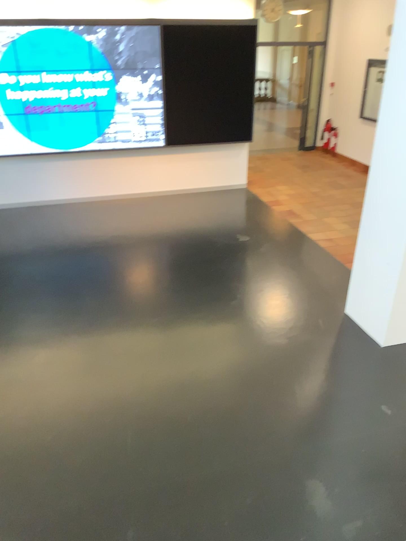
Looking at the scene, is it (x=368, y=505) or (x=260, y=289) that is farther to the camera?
(x=260, y=289)

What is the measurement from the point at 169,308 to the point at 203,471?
198 cm

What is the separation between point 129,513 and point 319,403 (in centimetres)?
158

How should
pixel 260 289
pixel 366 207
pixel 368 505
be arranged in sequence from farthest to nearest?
pixel 260 289 > pixel 366 207 > pixel 368 505

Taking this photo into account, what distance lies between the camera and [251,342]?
409cm

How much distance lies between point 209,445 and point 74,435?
940 mm

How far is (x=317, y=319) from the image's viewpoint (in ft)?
14.4

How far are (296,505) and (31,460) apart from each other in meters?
1.69

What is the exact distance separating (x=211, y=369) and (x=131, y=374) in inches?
26.1

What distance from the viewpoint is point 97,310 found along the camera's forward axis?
15.0 ft

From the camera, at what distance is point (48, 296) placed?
480cm

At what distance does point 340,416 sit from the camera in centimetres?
328

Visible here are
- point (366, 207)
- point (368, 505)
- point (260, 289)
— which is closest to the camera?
point (368, 505)

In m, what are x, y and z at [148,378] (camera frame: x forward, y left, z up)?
(3.65, 0.44, -0.92)

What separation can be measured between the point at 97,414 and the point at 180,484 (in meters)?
0.85

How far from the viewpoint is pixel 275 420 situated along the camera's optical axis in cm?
323

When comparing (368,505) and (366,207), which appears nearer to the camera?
(368,505)

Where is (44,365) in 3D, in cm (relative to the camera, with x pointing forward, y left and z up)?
(378, 132, -85)

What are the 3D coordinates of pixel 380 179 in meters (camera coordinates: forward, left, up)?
(3.83, -1.52, 0.72)

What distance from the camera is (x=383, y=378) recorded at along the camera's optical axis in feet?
12.0

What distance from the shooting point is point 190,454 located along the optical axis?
2.98 metres

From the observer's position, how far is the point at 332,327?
4.28 m
